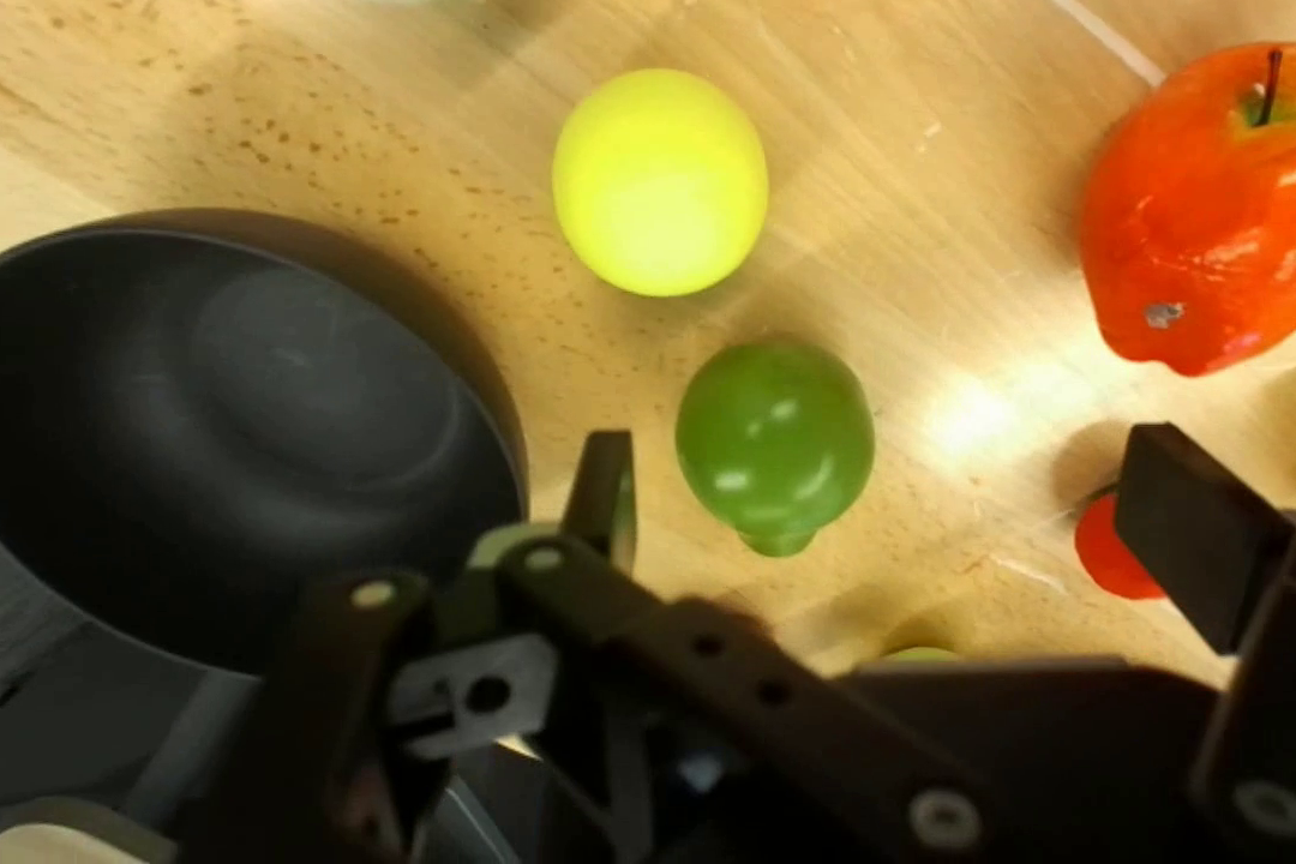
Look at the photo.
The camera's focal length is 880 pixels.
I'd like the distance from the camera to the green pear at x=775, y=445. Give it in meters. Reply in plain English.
Measured from the camera, the green pear at x=775, y=445 is 0.25 meters away.
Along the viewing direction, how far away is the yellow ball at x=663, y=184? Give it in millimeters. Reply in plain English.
The yellow ball at x=663, y=184 lies at roughly 205 millimeters from the camera.
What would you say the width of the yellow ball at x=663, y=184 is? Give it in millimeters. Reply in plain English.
The span of the yellow ball at x=663, y=184 from edge to edge is 54 millimeters.
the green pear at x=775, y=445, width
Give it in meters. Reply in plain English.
A gripper closing on the green pear at x=775, y=445 needs an opening of about 0.06 meters.
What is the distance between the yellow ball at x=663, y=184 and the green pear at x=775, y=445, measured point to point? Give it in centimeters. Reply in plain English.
A straight line from the yellow ball at x=663, y=184 to the green pear at x=775, y=445 would be 8 centimeters long.
